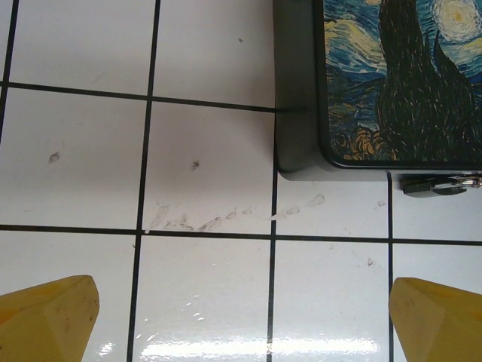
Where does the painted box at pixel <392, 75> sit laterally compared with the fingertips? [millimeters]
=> It's 81 millimeters to the right.
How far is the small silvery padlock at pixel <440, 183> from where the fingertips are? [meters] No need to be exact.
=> Distance is 0.19 meters.
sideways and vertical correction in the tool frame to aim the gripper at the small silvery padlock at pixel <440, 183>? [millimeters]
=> You'd move 141 millimeters to the right and 21 millimeters down.
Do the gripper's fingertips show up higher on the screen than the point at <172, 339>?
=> Yes.
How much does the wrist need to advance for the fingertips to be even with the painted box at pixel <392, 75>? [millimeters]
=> About 102 millimeters along the axis.
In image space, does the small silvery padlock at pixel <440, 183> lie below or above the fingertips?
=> The small silvery padlock at pixel <440, 183> appears above the fingertips in the photo.
